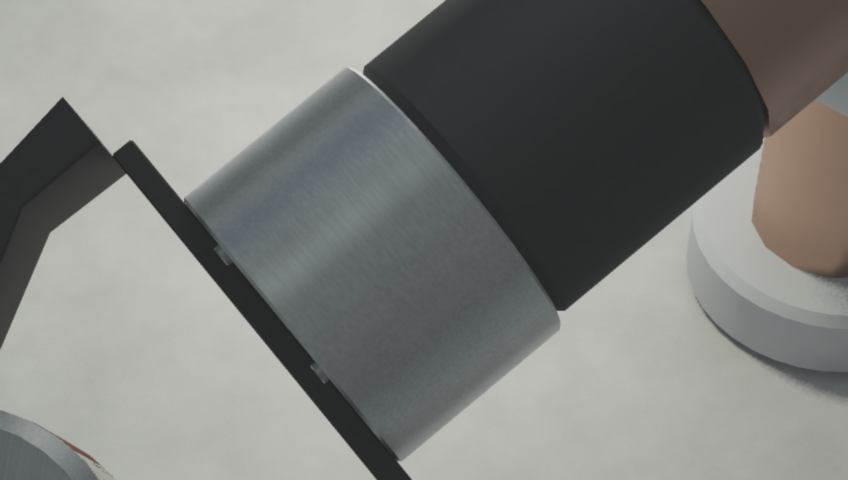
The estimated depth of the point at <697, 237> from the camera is 89.2 cm.
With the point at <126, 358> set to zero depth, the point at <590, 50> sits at -44.3 cm.
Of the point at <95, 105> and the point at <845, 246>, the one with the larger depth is the point at <95, 105>.
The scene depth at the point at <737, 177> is 91.3 cm.
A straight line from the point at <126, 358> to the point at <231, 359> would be 4.5 cm long.
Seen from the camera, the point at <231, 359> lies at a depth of 88.2 cm.
